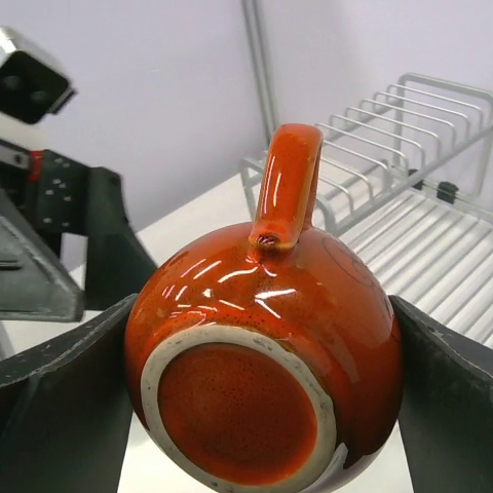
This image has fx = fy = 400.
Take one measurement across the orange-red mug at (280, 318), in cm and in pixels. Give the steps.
Real size ~ 7.3 cm
Edges: (127, 380), (376, 280)
Size in the image = sqrt((376 - 127)**2 + (380 - 280)**2) = 268 px
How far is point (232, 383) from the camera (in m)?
0.093
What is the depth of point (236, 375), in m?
0.092
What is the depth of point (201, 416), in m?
0.098
